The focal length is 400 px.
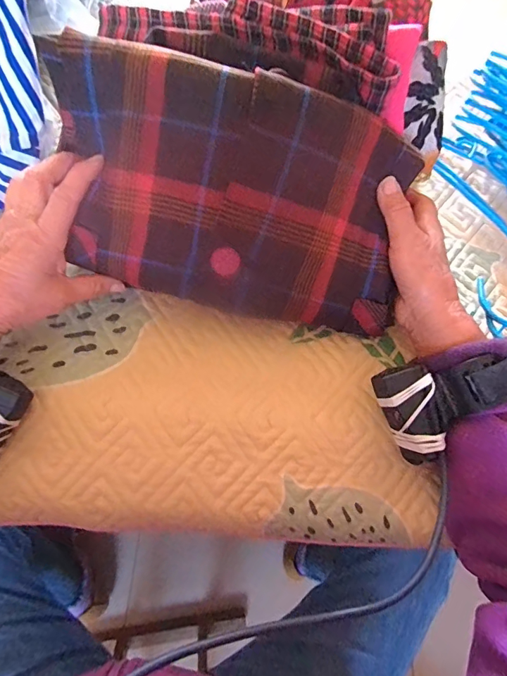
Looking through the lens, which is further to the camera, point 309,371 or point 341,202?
point 309,371

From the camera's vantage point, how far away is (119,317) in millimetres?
361

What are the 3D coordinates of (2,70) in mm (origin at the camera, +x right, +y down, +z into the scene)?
(-220, -235, 352)

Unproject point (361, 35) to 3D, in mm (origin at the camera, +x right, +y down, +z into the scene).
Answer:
(75, -209, 277)

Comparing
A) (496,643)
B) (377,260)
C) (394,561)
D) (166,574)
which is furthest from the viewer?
(166,574)

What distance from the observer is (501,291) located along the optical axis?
393 mm

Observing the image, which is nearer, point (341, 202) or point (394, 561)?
point (341, 202)

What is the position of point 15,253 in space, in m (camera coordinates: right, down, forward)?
(-0.171, -0.061, 0.289)

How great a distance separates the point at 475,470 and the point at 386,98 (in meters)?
0.27

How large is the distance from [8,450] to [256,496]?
0.20 meters

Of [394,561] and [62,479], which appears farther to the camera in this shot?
[394,561]

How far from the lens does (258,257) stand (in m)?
0.30

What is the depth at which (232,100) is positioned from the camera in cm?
26.3

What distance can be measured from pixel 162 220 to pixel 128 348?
114mm

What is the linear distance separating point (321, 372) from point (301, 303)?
0.07 m

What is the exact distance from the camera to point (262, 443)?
31.8cm

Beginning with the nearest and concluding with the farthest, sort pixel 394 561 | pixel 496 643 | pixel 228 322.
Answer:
pixel 496 643 < pixel 228 322 < pixel 394 561

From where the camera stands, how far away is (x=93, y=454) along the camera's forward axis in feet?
1.04

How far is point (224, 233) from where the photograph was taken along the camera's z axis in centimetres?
29.4

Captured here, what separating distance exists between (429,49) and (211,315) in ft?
0.95

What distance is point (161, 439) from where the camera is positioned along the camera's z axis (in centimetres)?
31.6

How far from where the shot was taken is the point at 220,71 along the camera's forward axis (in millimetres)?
260
